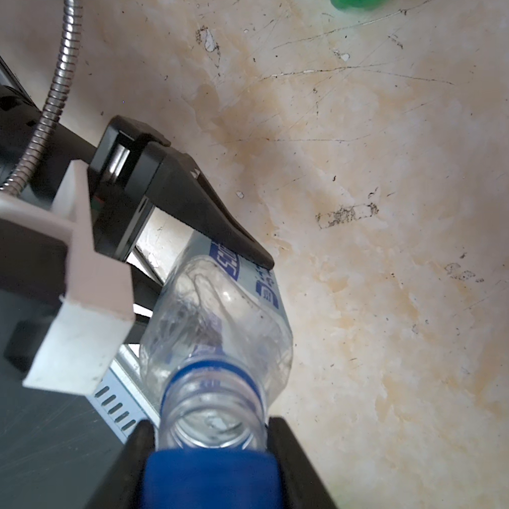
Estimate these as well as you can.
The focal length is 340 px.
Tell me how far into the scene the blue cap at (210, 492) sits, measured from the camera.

0.065 m

